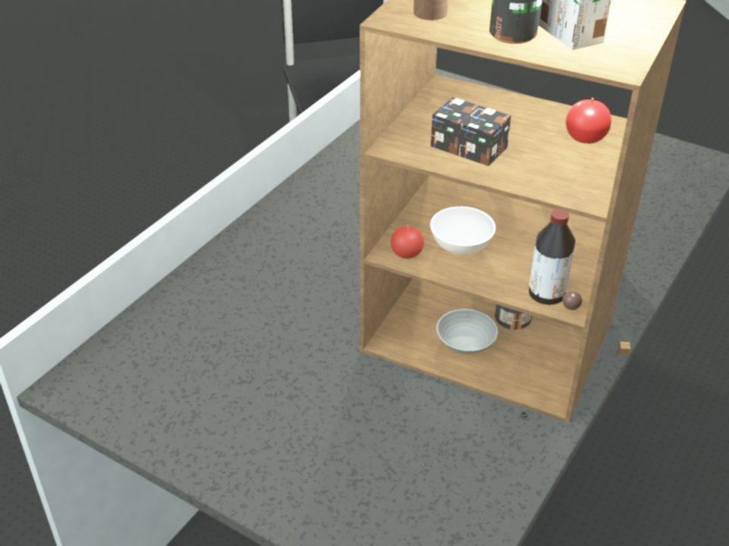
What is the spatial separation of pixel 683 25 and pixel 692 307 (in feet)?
7.471

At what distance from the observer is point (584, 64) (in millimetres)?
1392

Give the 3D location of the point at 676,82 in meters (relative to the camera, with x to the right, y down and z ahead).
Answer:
(1.476, -0.905, 4.521)

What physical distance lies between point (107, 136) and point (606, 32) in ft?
10.030

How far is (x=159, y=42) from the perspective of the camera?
15.824 feet

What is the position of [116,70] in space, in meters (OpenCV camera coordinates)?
(-1.191, -0.972, 4.587)

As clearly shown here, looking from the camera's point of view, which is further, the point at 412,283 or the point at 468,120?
the point at 412,283

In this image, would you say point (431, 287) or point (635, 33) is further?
point (431, 287)

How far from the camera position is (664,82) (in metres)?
1.612

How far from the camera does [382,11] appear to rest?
1526mm

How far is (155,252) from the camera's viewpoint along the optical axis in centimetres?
206.2

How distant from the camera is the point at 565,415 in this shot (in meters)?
1.801

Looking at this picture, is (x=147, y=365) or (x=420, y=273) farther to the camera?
(x=147, y=365)

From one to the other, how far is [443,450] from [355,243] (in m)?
0.637

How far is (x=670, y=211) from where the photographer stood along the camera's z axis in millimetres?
2319

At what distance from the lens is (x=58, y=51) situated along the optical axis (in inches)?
186.72

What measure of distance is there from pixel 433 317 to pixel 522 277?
1.022 feet
